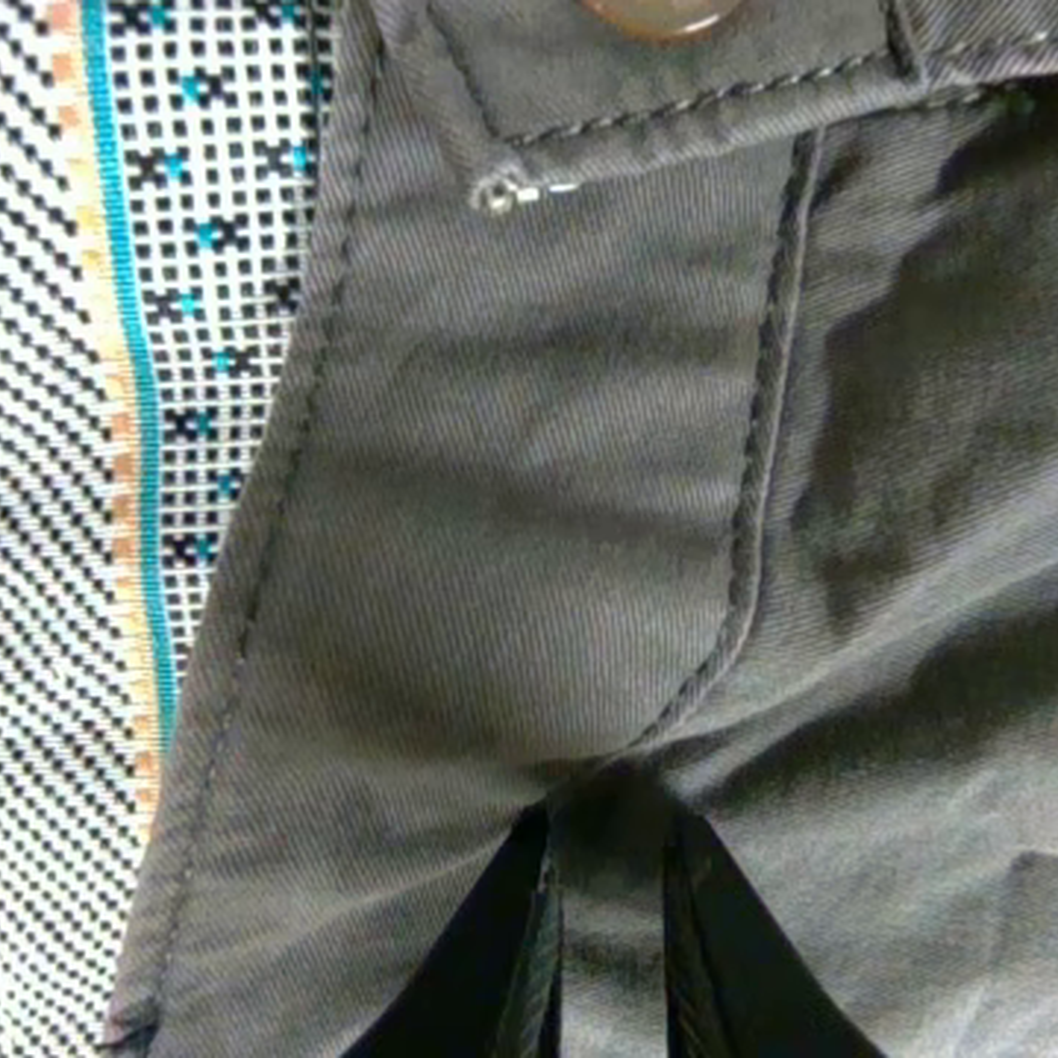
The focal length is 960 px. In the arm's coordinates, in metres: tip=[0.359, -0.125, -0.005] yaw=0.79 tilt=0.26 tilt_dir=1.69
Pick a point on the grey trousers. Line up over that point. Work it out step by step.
Grey trousers: at (906, 459)
Spot straight below the gripper: (605, 850)
Gap right in the image ≈ 0.029 m
Gap up in the image ≈ 0.040 m
Image right, in the arm's axes = (cos(yaw), sin(yaw)) = (cos(0.79), sin(0.79)) = (0.704, 0.710)
Image up, in the arm's axes = (-sin(yaw), cos(yaw)) = (-0.710, 0.704)
Move = gap right · image right + gap up · image up = 0.029 · (0.704, 0.710) + 0.040 · (-0.710, 0.704) = (-0.008, 0.049) m
Target = tip + move = (0.359, -0.125) + (-0.008, 0.049) = (0.351, -0.076) m
Distance to move = √((-0.008)² + 0.049²) = 0.050 m
Lined up to begin with (within 0.02 m)? 0.050 ≥ 0.02, so no
